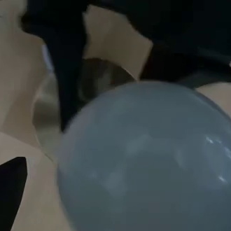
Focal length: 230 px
* **left/right shift for the bulb at (158,168):** 10 millimeters to the right.
